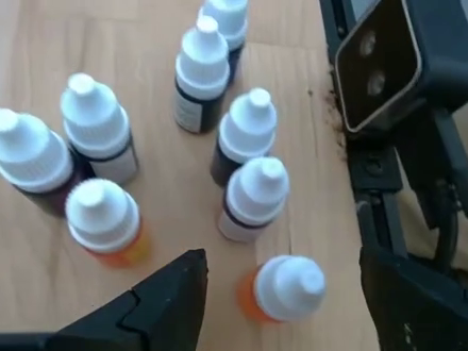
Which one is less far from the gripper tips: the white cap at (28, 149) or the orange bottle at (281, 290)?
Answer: orange bottle
